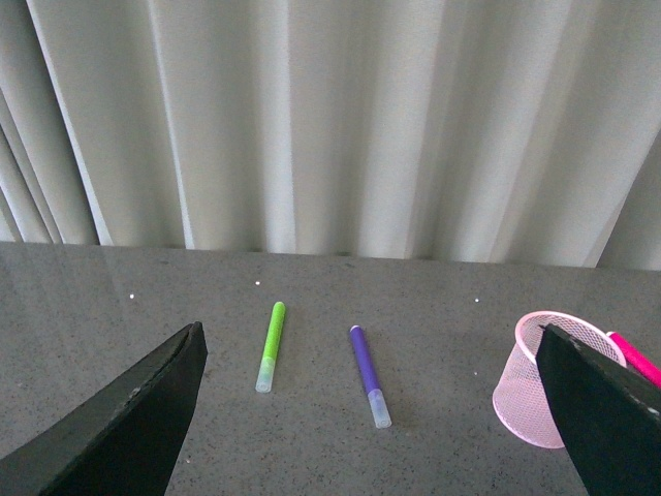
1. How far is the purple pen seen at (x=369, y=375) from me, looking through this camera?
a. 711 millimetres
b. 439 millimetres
b.
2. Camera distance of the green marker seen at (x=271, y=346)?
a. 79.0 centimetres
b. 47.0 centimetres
b.
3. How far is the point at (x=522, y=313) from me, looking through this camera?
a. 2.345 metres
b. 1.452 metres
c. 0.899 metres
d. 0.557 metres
d.
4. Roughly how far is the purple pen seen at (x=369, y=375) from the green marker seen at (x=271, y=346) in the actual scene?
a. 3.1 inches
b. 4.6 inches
b.
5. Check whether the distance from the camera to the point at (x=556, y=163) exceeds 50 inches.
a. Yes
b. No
b.
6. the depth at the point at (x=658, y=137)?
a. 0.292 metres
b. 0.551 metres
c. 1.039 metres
b.
